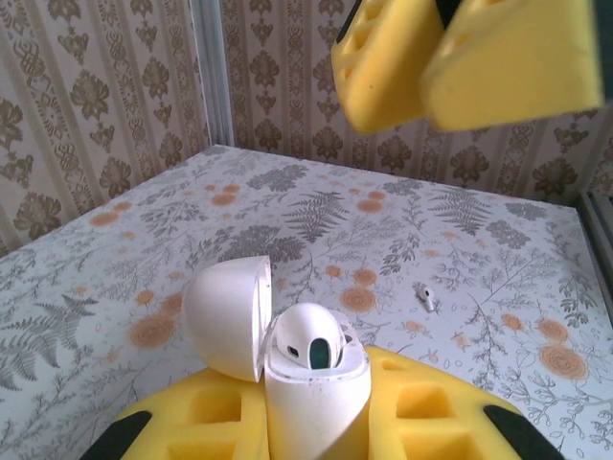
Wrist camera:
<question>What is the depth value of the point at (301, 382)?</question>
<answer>6.2 centimetres</answer>
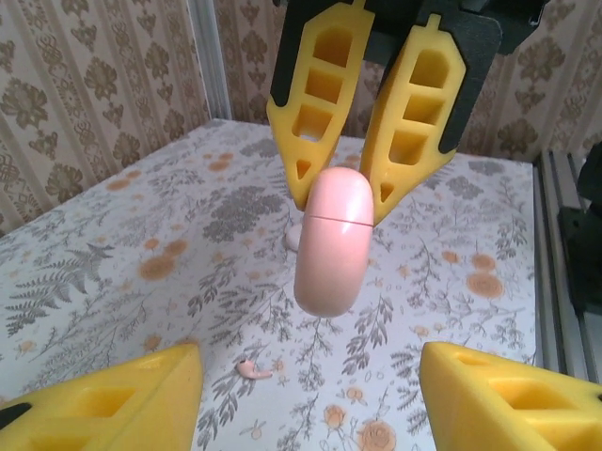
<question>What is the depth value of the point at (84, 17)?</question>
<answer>60.0 centimetres</answer>
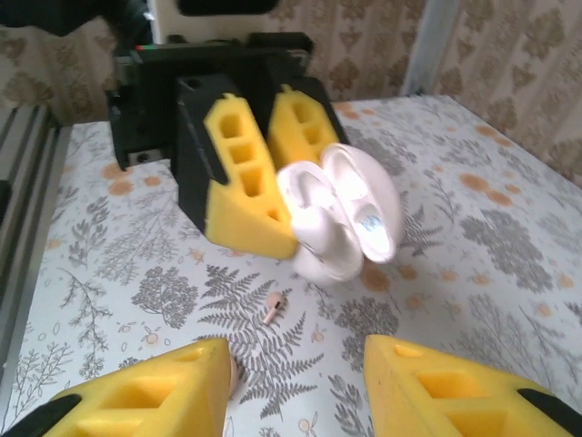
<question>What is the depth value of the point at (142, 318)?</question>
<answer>31.6 centimetres</answer>
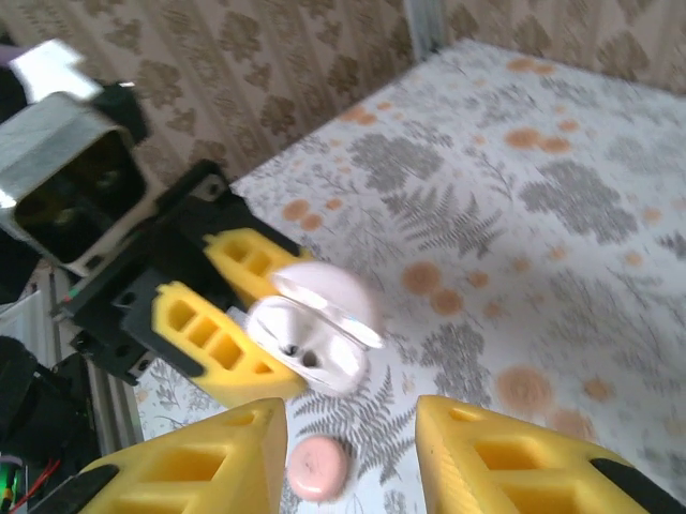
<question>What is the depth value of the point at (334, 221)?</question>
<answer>53.2 centimetres</answer>
